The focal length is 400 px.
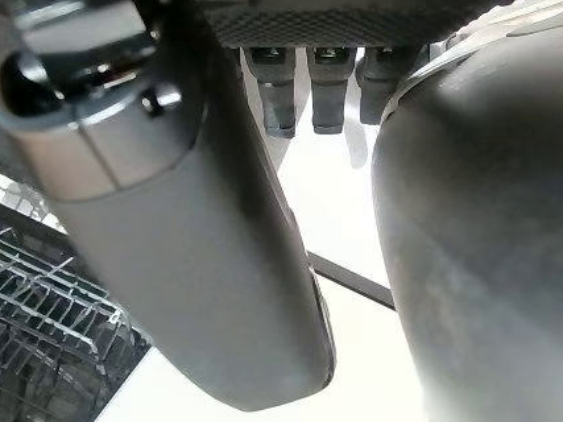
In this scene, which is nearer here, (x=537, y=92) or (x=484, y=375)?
(x=484, y=375)

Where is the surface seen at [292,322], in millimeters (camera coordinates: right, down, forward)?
(2, 22, 80)

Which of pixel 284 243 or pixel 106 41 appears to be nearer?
pixel 106 41

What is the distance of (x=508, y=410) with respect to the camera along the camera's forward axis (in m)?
0.049

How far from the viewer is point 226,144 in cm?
5.6

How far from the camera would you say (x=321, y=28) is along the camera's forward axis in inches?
3.00

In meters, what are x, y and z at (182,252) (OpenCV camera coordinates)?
(-0.015, 0.006, 0.063)

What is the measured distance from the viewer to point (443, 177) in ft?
0.260

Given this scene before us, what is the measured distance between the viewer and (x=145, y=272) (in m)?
0.065

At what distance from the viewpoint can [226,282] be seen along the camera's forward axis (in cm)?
6.8

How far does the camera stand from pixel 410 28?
0.074m

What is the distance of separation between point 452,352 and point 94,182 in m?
0.058

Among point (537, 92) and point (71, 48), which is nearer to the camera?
point (71, 48)

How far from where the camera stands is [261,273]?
0.227ft

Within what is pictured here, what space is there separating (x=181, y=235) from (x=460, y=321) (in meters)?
0.044

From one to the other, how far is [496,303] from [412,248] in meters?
0.026

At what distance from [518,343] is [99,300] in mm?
535

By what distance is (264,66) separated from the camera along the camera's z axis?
13.5cm

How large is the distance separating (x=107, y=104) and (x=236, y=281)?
3.5 cm

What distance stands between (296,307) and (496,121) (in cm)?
5.5

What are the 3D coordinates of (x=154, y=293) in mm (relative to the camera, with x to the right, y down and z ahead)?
(-21, 14, 68)
